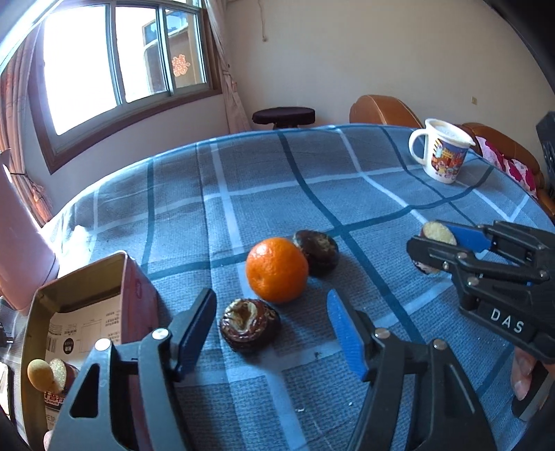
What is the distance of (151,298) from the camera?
150 mm

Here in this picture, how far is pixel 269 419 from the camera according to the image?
9.1cm

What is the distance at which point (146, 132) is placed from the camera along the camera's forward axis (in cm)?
107.5

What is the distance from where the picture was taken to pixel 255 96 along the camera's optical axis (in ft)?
6.588

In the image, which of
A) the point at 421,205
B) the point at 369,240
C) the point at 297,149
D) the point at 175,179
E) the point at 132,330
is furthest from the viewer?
the point at 297,149

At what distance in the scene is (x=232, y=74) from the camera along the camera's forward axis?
1.793 metres

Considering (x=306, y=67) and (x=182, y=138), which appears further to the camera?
(x=306, y=67)

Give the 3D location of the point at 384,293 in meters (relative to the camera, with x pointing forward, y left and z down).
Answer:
(0.150, -0.091, 0.045)

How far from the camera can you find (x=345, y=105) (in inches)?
73.20

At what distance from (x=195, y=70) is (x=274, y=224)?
85.76 inches

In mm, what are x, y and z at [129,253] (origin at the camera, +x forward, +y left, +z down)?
(209, 167, 19)

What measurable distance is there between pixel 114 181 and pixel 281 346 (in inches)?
12.89

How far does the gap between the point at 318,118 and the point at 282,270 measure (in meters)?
2.388

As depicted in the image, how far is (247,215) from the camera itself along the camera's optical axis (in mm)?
231

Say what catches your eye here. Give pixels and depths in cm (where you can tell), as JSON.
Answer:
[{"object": "orange", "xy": [277, 269], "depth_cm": 13.5}, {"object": "open cardboard box", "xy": [86, 312]}]

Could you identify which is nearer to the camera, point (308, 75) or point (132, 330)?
point (132, 330)

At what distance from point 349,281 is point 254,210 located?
130 mm

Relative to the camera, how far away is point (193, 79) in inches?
59.30
